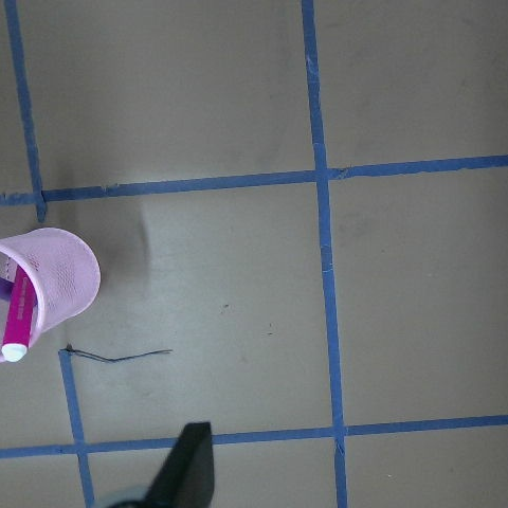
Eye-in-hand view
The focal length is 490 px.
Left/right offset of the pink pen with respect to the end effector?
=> left 0.237m
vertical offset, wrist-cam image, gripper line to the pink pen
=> up 0.003m
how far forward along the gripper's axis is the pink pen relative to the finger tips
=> 0.207m
